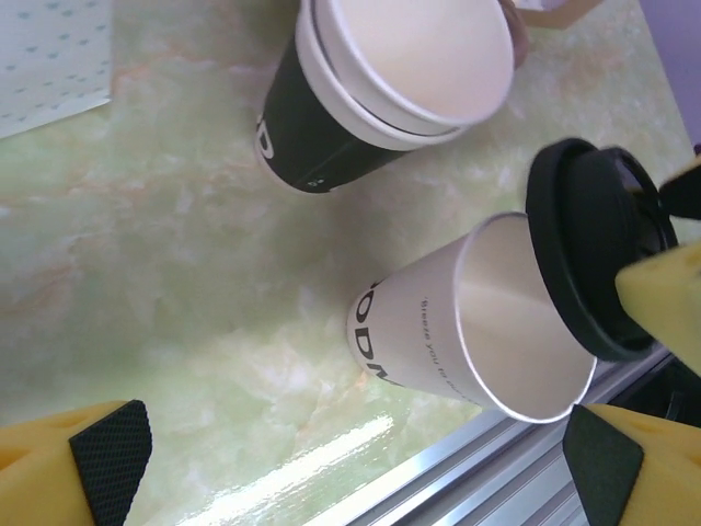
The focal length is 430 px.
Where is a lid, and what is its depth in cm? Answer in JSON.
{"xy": [597, 218], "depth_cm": 13.8}
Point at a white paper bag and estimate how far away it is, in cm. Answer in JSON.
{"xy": [55, 41], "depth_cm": 15.5}
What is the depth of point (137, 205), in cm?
21.7
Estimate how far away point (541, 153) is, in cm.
16.0
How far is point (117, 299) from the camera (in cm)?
20.5
